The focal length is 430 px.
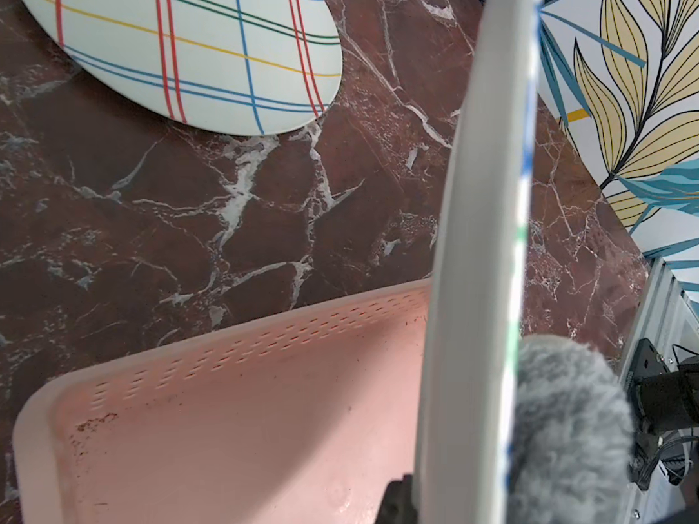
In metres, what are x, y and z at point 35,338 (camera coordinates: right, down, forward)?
(-0.167, 0.039, 0.272)

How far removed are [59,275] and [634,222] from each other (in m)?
0.806

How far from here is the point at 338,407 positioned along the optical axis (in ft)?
1.091

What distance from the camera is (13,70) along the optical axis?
0.314 meters

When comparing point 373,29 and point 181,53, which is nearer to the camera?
point 181,53

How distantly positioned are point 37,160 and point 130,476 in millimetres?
186

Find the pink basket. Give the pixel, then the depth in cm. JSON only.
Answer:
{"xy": [209, 469], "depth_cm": 28.4}

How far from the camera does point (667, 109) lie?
597 mm

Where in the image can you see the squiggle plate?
(477, 267)

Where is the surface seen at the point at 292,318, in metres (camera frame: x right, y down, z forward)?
(-0.029, 0.030, 0.254)

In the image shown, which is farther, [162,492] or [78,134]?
[78,134]

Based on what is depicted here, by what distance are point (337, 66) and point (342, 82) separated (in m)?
0.017

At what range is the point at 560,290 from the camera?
524 mm

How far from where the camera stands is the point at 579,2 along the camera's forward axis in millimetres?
621

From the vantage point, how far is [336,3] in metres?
0.493

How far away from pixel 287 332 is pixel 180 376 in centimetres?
6.0

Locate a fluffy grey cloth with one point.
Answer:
[565, 455]

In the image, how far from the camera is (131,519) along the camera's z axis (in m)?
0.260

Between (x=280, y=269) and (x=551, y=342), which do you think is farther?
(x=280, y=269)

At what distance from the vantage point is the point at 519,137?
2.02 inches
